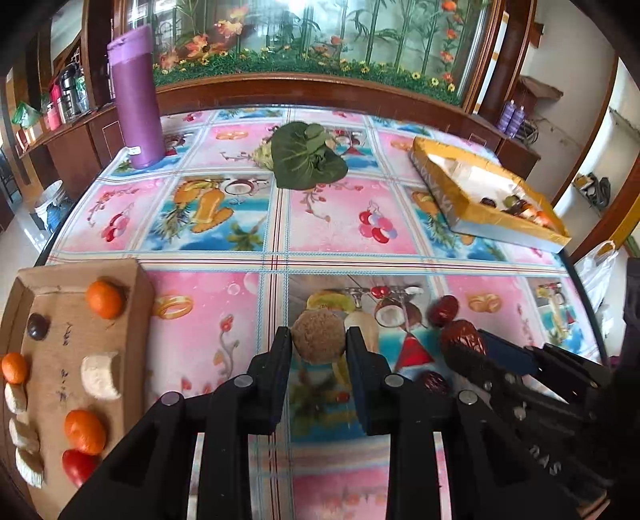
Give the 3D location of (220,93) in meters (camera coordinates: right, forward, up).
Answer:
(-0.442, 0.835, 0.790)

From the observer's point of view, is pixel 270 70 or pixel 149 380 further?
pixel 270 70

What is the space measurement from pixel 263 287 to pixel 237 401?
123 mm

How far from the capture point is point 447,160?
13.78 inches

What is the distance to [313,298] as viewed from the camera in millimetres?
185

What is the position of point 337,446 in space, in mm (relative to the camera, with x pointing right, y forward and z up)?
(12, 124, -110)

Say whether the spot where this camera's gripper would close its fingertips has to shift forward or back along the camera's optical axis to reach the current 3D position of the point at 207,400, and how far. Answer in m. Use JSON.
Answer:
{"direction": "back", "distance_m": 0.060}

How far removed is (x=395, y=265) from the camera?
21.4 cm

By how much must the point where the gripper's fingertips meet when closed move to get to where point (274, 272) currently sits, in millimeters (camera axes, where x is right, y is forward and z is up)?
(-35, 63, 32)

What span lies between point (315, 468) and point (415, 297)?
0.152 meters

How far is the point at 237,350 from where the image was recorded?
0.154m

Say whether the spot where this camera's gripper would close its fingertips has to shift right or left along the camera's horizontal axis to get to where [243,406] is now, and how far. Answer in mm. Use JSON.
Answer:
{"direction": "left", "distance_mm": 24}

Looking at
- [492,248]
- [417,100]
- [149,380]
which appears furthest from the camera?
[417,100]

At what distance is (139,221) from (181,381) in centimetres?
18.0

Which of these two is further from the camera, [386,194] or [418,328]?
[386,194]

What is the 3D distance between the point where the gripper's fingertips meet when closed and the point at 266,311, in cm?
5.8

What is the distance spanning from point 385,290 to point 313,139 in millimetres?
192

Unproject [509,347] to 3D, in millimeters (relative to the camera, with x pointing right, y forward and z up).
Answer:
(127, 121, -52)

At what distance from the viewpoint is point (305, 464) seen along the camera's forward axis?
4.51 inches

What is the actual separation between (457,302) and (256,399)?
17.3 cm

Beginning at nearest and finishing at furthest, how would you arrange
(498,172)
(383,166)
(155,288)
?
(155,288), (383,166), (498,172)

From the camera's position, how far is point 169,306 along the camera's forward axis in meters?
0.165

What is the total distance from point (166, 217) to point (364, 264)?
0.205 metres

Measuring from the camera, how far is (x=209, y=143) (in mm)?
319

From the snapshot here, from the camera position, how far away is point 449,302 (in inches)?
6.91

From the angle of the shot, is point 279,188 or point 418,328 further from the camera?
point 279,188

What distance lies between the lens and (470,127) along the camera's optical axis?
994 millimetres
